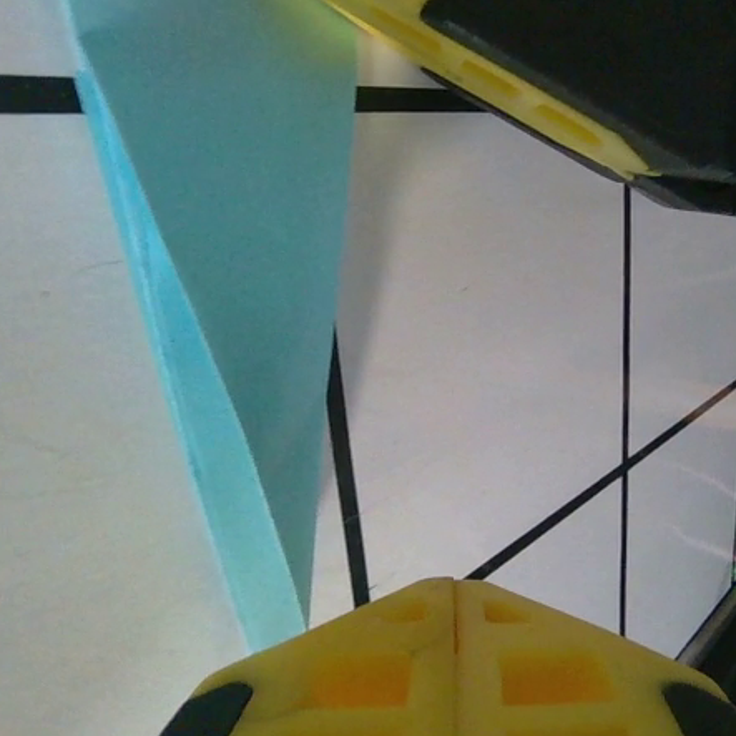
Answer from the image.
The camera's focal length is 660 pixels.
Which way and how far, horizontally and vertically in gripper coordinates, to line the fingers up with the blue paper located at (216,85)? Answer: Move 3.1 cm left and 6.8 cm up.
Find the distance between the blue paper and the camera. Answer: About 8.7 cm.
